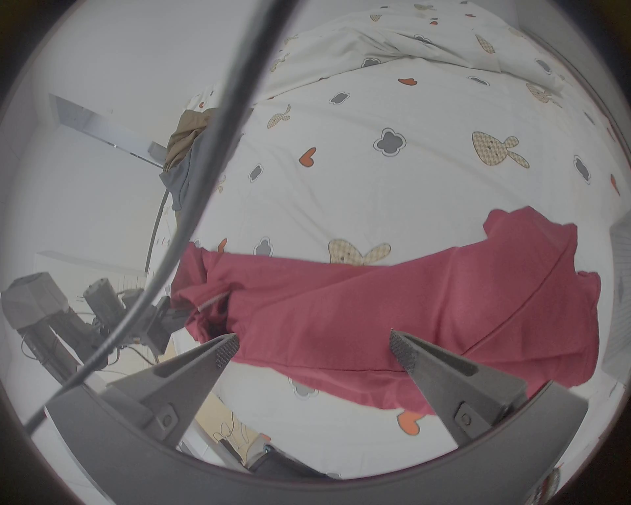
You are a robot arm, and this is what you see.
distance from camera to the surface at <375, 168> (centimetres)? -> 21.2 centimetres or so.
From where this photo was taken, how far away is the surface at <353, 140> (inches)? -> About 9.4 inches from the camera.
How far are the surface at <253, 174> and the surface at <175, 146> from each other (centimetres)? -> Close to 38.5 centimetres.
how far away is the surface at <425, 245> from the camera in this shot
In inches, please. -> 6.5 inches or so.
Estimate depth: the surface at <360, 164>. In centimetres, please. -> I'd estimate 22.5 centimetres.
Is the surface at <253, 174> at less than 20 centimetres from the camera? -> No.
